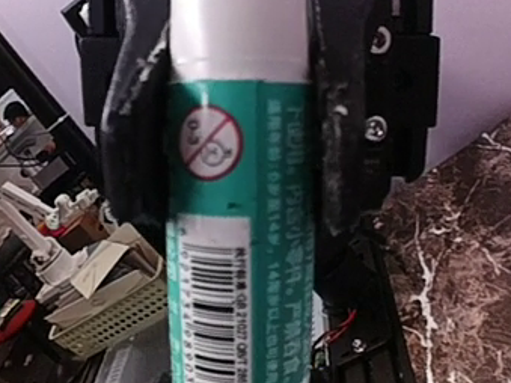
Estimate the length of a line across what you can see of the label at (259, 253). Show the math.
Physical span ≈ 2.1 cm
Edge pixels: (168, 253), (312, 253)
Span in the image = 312 - 168 = 144 px
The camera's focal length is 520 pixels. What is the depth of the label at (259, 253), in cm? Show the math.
Depth = focal length × physical span / span in the image = 520 × 2.1 / 144 = 7.6 cm
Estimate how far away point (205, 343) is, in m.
0.071
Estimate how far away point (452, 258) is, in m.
0.503
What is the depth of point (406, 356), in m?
0.438
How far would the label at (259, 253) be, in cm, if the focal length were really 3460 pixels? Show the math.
Depth = focal length × physical span / span in the image = 3460 × 2.1 / 144 = 50.5 cm
